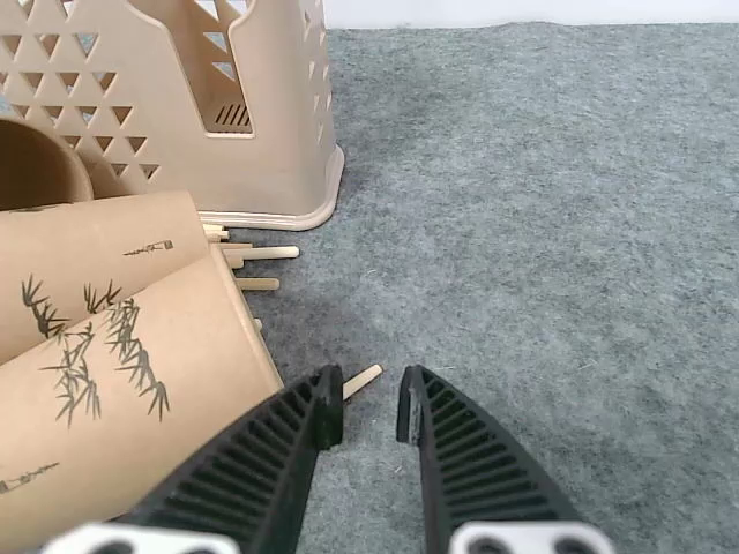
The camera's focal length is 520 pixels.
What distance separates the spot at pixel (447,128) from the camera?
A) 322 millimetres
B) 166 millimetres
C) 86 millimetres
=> A) 322 millimetres
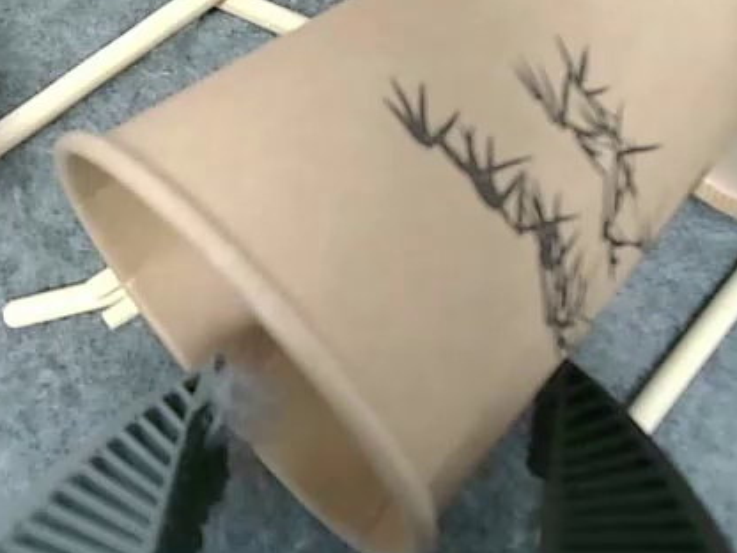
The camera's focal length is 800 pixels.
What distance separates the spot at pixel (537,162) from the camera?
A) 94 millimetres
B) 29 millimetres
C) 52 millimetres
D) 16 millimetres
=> A) 94 millimetres
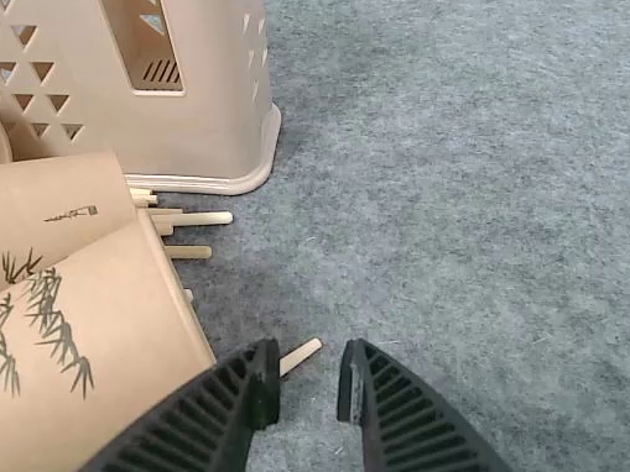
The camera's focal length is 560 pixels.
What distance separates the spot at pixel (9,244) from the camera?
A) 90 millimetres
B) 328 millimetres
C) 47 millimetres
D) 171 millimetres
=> D) 171 millimetres
